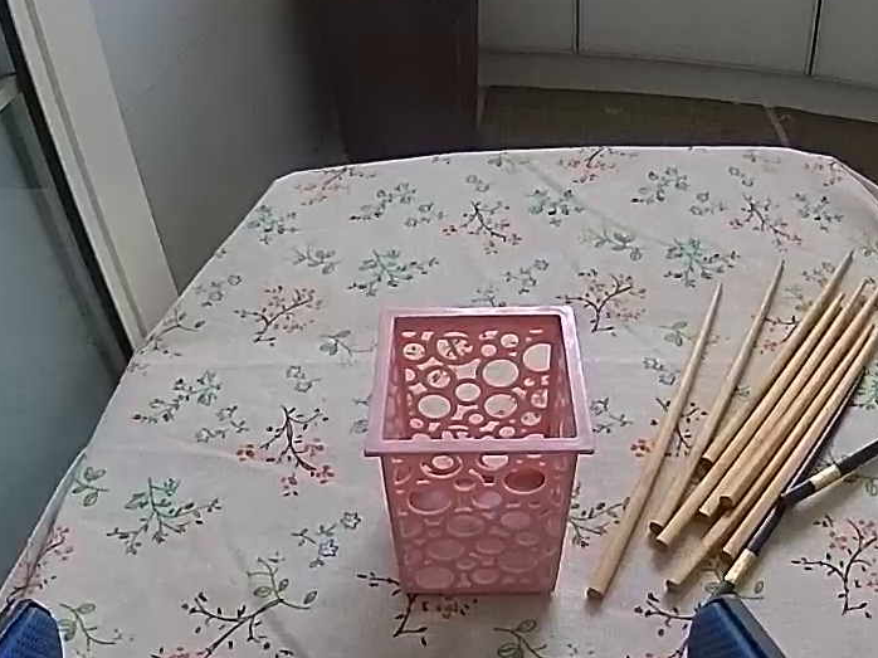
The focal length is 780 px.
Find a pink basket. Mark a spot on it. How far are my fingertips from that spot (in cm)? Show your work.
Where the fingertips would meet: at (378, 599), depth ≈ 13.1 cm
Pink basket: at (473, 500), depth ≈ 28.2 cm
Forward = object depth − fingertip depth = 28.2 − 13.1 = 15.1 cm
Right of the fingertips ≈ 3.5 cm
Down from the fingertips ≈ 0.3 cm
Straight-line distance = √(forward² + right² + down²) = √(15.1² + 3.5² + 0.3²) = 15.5 cm
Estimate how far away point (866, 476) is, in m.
0.34
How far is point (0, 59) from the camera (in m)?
0.35
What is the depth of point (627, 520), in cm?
34.1
